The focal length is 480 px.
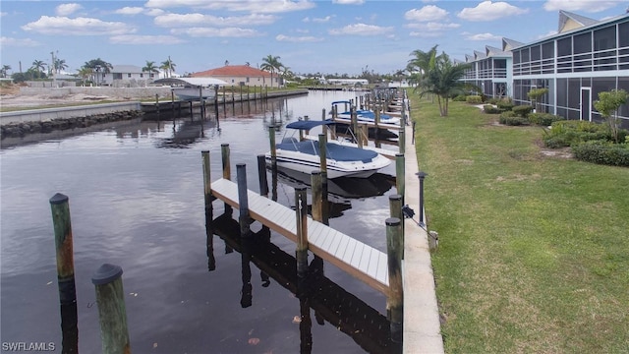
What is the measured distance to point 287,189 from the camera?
2208cm

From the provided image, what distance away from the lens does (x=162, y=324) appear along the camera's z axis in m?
9.93

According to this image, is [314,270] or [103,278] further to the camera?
[314,270]

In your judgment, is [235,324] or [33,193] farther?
[33,193]

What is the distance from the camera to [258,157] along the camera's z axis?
63.1 ft

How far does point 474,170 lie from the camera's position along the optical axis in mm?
18609

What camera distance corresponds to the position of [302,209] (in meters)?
11.1

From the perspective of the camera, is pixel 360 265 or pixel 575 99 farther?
pixel 575 99

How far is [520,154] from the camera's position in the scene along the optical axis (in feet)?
68.1

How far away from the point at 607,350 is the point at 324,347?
4560mm

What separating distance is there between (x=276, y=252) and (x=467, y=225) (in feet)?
17.7

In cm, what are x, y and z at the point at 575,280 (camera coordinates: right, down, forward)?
(486, 193, 900)

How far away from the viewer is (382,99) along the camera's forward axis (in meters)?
61.5

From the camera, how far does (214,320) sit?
396 inches

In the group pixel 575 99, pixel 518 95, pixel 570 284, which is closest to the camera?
pixel 570 284

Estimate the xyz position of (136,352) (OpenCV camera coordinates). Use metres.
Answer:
(-3.34, 3.28, 9.04)

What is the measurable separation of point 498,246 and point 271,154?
50.0 feet

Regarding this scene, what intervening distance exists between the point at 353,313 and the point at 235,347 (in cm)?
263

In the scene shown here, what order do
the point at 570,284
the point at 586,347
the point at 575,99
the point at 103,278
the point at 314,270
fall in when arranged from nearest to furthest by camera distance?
the point at 103,278 → the point at 586,347 → the point at 570,284 → the point at 314,270 → the point at 575,99

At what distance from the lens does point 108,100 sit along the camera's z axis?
229 ft

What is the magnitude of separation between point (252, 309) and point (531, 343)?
5687mm

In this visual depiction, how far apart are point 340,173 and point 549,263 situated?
12.3 m

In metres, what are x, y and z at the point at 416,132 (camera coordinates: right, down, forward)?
(7.34, -3.23, 34.88)
